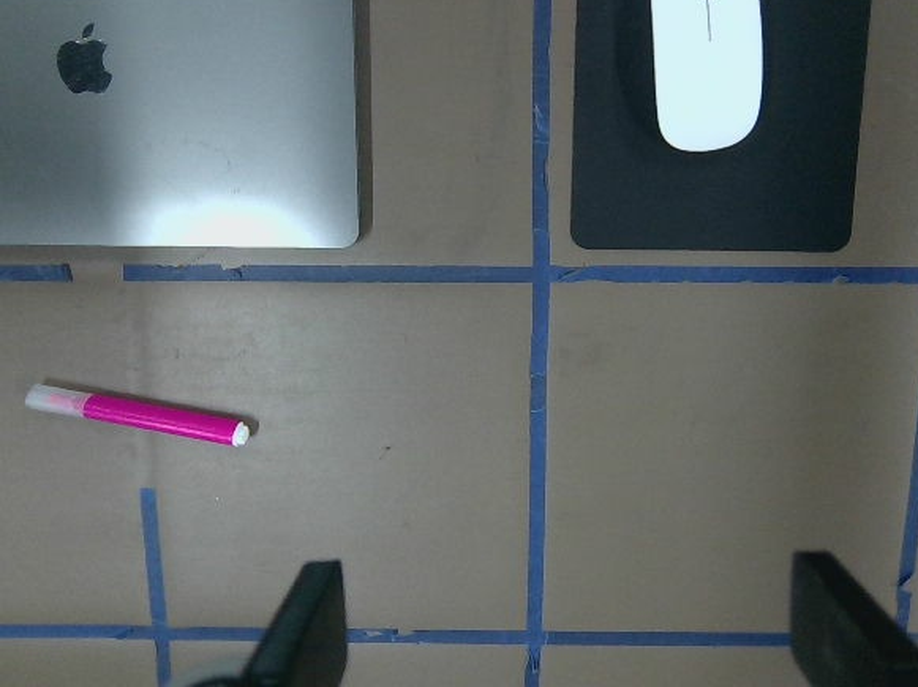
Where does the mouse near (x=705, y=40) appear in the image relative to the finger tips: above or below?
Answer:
In the image, the mouse near (x=705, y=40) is above the finger tips.
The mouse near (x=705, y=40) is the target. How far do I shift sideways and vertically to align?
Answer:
Adjust 3.6 inches to the right and 6.8 inches up.
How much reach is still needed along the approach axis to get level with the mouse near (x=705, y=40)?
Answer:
About 9.9 inches, forward only.
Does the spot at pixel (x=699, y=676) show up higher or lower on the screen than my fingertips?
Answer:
The spot at pixel (x=699, y=676) is lower in the picture.
